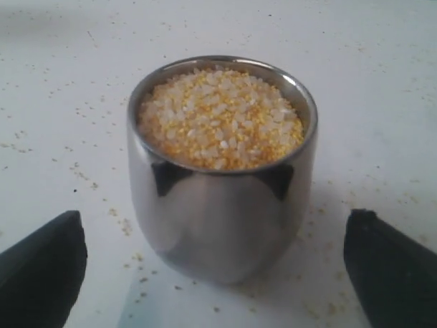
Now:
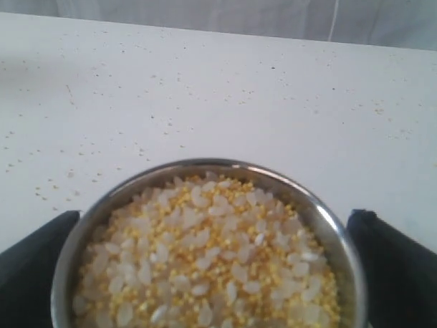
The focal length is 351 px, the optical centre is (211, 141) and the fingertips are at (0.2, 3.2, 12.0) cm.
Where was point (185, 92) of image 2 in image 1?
[191, 36]
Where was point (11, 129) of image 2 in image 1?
[46, 66]
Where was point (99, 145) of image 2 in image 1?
[123, 78]
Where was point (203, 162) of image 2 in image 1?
[213, 58]
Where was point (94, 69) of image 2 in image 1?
[110, 17]
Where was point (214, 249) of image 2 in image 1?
[223, 105]
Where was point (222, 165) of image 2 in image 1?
[227, 61]
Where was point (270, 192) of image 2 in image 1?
[260, 78]
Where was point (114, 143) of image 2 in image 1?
[134, 76]
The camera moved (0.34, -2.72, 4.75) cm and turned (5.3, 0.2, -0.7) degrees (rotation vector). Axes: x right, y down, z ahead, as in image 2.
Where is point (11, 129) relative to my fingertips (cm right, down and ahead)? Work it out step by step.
In image 1: (46, 66)
Lens distortion: small
Without the rotation = (46, 66) rotated by (-5.3, -0.2, 0.7) degrees = (48, 97)
Shift in x = 48 − 11 = 37 px
Pixels from centre = 48 − 211 = -163 px
Depth = (focal length × move right − pixels from centre × move ahead) / shift = (351 × 0.34 − (-163) × 4.75) / 37 = (119.34 − (-774.25)) / 37 = 893.59 / 37 = 24.2 cm
Right of the camera ≈ -13.6 cm
Down from the camera ≈ -0.8 cm
Offset = (right, down, depth) − fingertips = (-13.6, -0.8, 24.2) − (0.2, 3.2, 12.0) = (-13.8, -4.0, 12.2) cm
Between the fingers? no
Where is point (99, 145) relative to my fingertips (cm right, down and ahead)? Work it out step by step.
In image 1: (123, 78)
Lens distortion: small
Without the rotation = (123, 78) rotated by (-5.3, -0.2, 0.7) degrees = (123, 110)
Shift in y = 110 − 145 = -35 px
Pixels from centre = 110 − 141 = -31 px
Depth = (focal length × move down − pixels from centre × move ahead) / shift = (351 × (-2.72) − (-31) × 4.75) / (-35) = (-954.72 − (-147.25)) / (-35) = -807.47 / (-35) = 23.1 cm
Right of the camera = (x − centre x) × depth / focal length = (99 − 211) × 23.1 / 351 = -7.4 cm
Down from the camera = (y − centre y) × depth / focal length = (145 − 141) × 23.1 / 351 = 0.3 cm
Offset = (right, down, depth) − fingertips = (-7.4, 0.3, 23.1) − (0.2, 3.2, 12.0) = (-7.6, -2.9, 11.1) cm
Between the fingers? no
